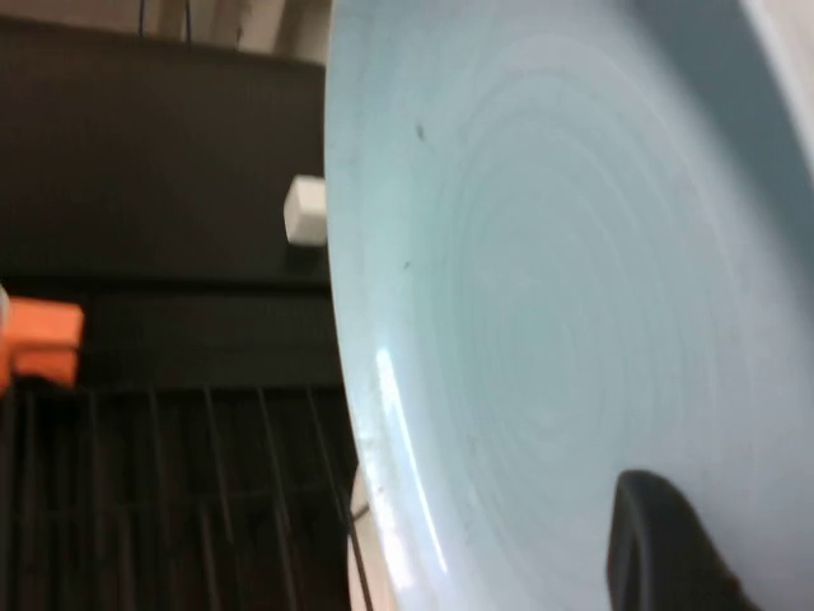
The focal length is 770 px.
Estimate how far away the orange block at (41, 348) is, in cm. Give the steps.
True span ≈ 4.2 cm
Opposite edges: (41, 301), (41, 376)
Span in pixels = 376 - 301 = 75 px
Depth = focal length * true span / span in pixels = 770 * 4.2 / 75 = 43.1 cm
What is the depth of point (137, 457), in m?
0.416
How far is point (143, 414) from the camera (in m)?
0.432
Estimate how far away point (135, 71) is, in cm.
60.8
